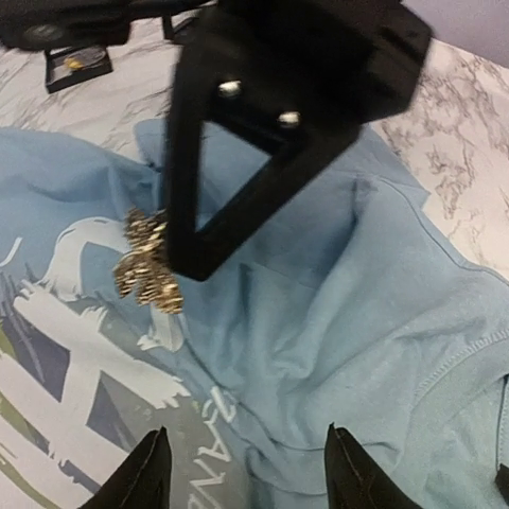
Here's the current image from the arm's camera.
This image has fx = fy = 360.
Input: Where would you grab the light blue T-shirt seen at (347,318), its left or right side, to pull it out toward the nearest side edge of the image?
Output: right
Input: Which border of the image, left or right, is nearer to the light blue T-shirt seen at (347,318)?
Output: right
